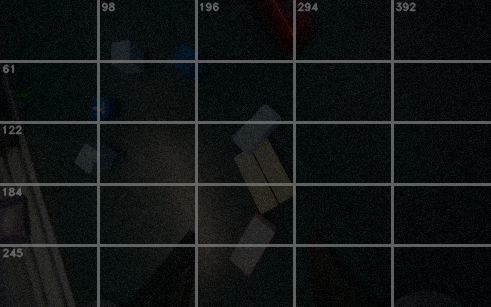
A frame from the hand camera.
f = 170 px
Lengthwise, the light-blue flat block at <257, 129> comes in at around 0.061 m.
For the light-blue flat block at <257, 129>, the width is 0.031 m.
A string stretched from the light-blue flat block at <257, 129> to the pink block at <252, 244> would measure 0.127 m.
